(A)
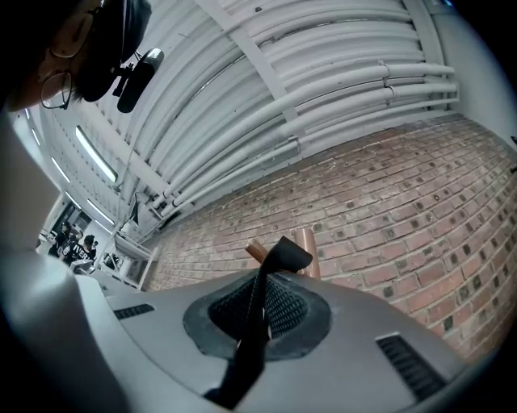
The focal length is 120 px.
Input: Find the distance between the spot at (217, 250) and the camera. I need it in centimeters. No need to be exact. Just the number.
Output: 73
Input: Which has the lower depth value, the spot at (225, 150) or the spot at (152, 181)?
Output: spot at (225, 150)
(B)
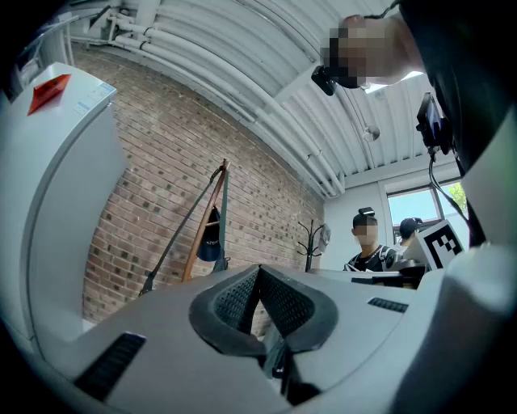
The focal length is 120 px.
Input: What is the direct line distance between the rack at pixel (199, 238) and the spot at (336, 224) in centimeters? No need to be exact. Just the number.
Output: 219
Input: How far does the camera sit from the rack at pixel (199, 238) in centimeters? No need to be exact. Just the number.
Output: 54
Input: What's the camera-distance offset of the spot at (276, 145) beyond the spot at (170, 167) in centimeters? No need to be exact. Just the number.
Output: 76
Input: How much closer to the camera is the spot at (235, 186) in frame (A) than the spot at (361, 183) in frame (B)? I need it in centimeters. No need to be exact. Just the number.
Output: 55
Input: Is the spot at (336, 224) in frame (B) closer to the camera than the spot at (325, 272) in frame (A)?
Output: No
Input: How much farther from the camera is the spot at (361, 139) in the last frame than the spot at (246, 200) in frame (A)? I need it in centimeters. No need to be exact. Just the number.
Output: 37
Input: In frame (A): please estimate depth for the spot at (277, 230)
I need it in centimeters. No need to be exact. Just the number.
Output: 60
